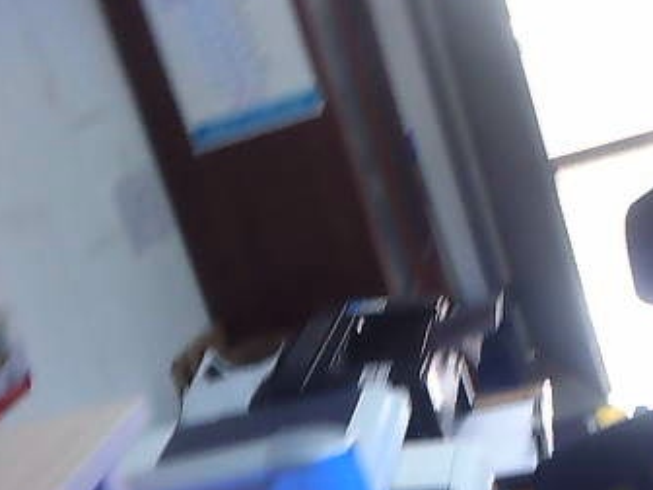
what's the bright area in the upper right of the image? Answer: a window
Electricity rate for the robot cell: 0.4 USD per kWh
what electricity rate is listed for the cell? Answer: 0.4 USD per kWh
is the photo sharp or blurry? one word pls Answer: Blurry
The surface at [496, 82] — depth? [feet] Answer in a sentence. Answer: The camera sees the surface at [496, 82] at a depth of 9.6ft.
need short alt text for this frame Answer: Blurry, tilted view of a cluttered indoor workspace
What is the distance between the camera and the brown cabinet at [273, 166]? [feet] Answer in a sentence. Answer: The depth of the brown cabinet at [273, 166] is 6.6ft.
